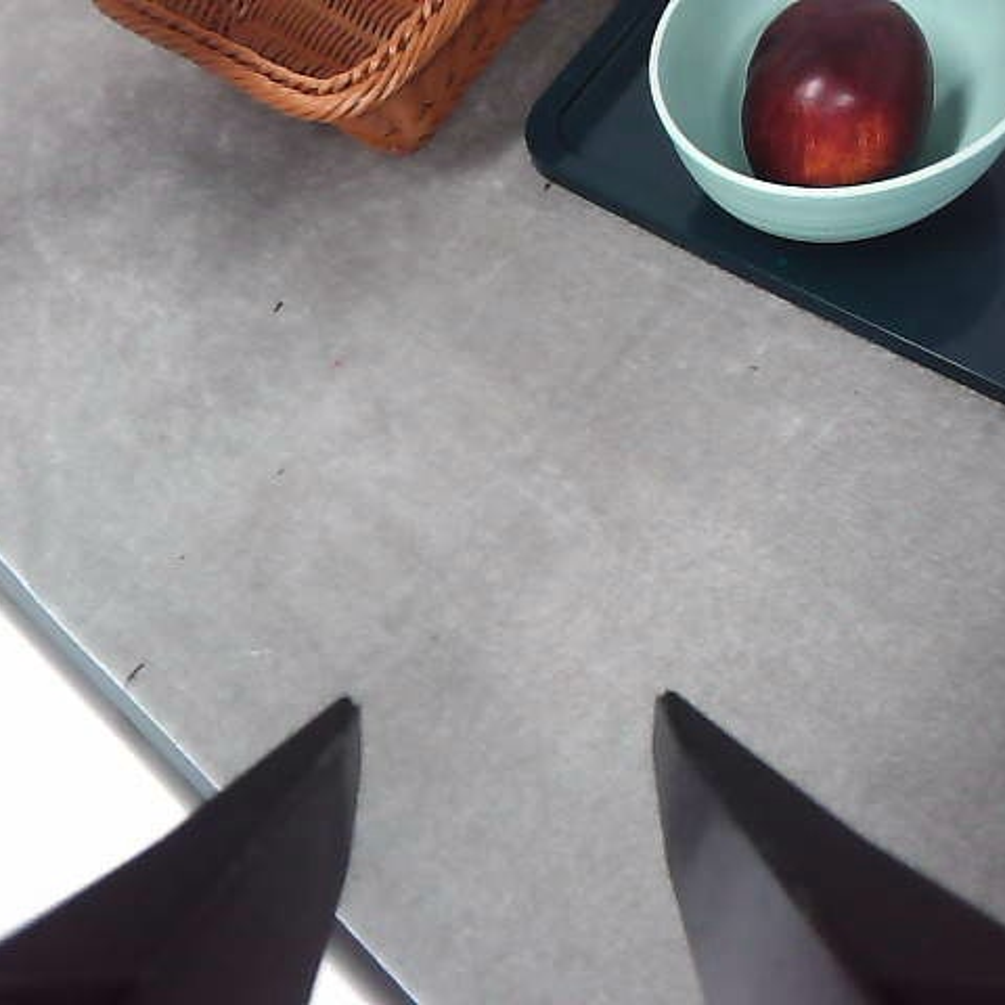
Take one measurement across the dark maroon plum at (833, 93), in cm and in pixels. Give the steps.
Actual size ≈ 5.6 cm
Opposite edges: (746, 93), (930, 93)
Apparent size = 930 − 746 = 184 px
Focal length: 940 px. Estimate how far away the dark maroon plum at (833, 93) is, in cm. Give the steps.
Depth = focal length × actual size / apparent size = 940 × 5.6 / 184 = 28.6 cm
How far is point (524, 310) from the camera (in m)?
0.360
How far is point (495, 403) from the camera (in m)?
0.349
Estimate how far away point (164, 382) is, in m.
0.400
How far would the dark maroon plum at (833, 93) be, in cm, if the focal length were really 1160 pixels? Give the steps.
Depth = focal length × actual size / apparent size = 1160 × 5.6 / 184 = 35.3 cm
